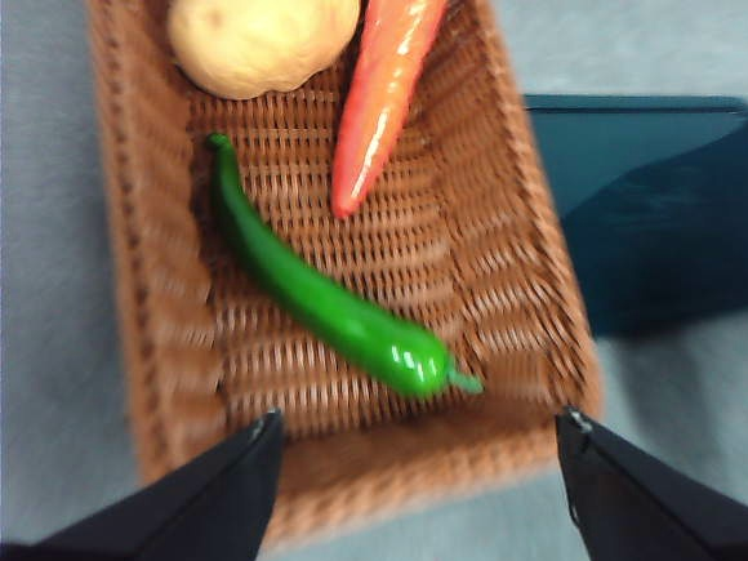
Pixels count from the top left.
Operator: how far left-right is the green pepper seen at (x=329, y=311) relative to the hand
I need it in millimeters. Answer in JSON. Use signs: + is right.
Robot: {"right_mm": -42}
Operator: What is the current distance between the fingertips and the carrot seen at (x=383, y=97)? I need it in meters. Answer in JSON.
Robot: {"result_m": 0.213}
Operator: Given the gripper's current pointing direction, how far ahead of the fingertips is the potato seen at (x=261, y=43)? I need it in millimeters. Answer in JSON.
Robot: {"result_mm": 182}
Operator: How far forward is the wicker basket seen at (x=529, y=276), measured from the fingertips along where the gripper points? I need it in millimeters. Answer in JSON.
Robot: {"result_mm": 165}
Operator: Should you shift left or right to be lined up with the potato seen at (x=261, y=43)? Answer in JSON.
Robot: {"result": "left"}
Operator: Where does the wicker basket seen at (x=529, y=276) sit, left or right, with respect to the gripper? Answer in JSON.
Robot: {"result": "right"}
